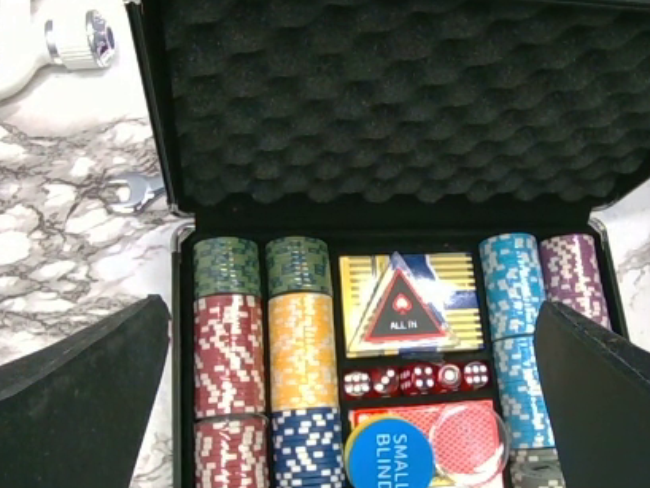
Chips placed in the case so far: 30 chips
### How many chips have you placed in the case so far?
30 chips

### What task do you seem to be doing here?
Packing or unpacking a poker set

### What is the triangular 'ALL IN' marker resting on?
It is resting on the yellow and blue card deck in the case.

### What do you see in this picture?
An open black case with a foam-lined lid sits on a marble-patterned surface, holding colourful poker chips, dice, cards and round and triangular markers, with two dark gripper fingers at the edges.

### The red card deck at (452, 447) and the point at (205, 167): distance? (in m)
0.220 m

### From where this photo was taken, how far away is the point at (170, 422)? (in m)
0.385 m

